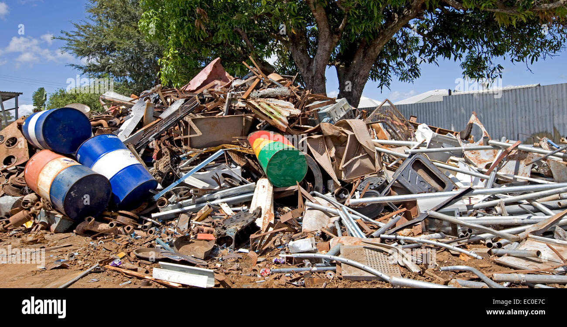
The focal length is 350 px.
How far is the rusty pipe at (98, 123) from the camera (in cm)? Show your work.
Opposite edges: (90, 122), (107, 123)
Actual span ≈ 35.0 cm
Span in the image = sqrt((107 - 90)^2 + (123 - 122)^2) = 17 px
Depth = focal length * actual span / span in the image = 350 * 35.0 / 17 = 720.6 cm
